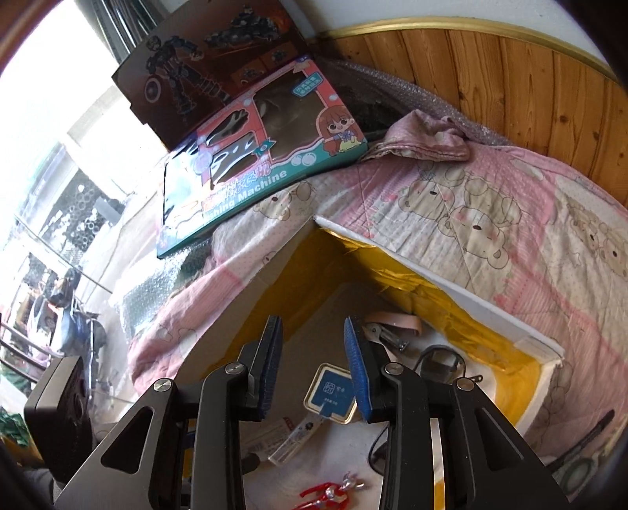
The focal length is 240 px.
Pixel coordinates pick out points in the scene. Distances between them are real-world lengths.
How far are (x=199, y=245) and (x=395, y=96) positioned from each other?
1.617ft

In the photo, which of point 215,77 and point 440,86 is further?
point 215,77

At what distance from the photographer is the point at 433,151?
311 millimetres

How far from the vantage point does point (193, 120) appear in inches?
19.03

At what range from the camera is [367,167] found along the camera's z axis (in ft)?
1.180

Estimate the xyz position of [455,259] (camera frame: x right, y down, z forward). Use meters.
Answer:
(0.173, -0.001, 0.252)

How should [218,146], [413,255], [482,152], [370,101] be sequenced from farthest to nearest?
[218,146] > [370,101] > [482,152] > [413,255]

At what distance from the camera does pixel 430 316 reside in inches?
7.76

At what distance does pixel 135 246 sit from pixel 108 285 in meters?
0.914

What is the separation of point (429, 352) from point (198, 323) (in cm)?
34.3

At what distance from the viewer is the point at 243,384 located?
7.5 cm

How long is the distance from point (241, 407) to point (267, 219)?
0.333 metres

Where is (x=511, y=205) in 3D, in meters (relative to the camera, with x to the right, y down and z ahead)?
(0.280, -0.076, 0.246)

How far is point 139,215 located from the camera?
11.642 ft

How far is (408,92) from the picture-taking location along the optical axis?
35.8 cm

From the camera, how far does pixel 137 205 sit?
3.790 meters

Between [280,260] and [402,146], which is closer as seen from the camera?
[280,260]

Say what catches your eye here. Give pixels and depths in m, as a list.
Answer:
- pink stapler (386, 333): 0.226 m
